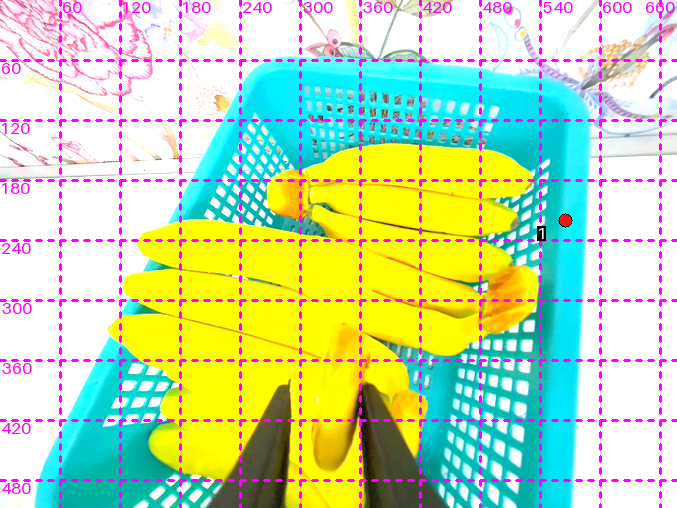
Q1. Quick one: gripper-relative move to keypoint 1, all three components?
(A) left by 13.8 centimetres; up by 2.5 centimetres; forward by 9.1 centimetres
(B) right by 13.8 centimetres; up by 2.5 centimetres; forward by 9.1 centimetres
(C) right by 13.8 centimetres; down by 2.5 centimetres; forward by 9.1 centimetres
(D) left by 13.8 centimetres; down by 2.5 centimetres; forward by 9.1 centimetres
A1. (B)

